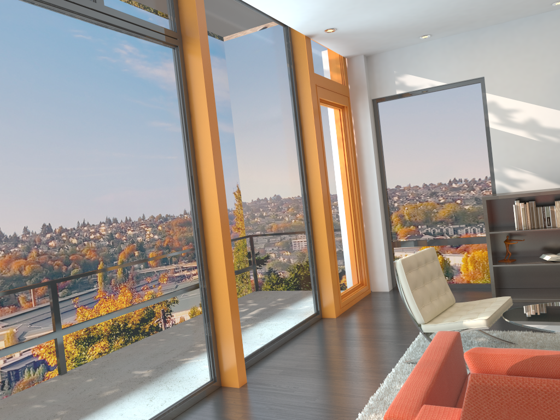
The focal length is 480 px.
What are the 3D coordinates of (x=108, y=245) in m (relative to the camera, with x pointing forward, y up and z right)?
(2.96, -0.24, -1.05)

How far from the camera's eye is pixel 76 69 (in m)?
2.87

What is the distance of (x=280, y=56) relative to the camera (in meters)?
5.20

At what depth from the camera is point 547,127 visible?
5.55 meters

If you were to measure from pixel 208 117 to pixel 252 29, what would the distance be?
1.54 meters

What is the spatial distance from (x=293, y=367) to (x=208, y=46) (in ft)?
8.71

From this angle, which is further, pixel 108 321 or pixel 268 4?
pixel 268 4

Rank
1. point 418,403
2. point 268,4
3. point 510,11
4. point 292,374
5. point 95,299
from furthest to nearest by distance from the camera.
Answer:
point 510,11, point 268,4, point 292,374, point 95,299, point 418,403

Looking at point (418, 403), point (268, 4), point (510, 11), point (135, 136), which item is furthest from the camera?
point (510, 11)

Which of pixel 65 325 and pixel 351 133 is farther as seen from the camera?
pixel 351 133

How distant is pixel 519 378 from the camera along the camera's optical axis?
4.65ft

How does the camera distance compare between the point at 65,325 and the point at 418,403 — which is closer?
the point at 418,403

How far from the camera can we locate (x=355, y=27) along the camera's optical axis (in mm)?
5272

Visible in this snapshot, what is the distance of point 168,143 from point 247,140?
1.09 metres

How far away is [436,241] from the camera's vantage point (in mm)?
6269

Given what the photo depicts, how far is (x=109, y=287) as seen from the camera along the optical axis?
9.64 feet

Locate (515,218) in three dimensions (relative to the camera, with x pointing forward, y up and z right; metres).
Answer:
(5.18, -0.14, 2.51)

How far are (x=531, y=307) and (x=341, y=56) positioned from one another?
163 inches

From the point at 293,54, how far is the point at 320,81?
45 cm

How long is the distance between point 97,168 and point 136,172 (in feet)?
1.07

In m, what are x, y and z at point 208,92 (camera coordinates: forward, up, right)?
(3.67, 0.86, -0.54)

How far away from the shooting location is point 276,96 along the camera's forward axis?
5042 millimetres

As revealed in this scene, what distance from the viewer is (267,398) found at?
3.43 m
